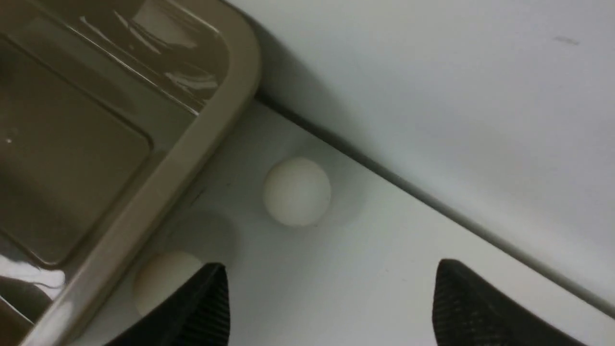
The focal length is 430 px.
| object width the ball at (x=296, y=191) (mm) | 38 |
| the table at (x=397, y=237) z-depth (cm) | 26.8 |
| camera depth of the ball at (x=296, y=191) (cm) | 23.7 |
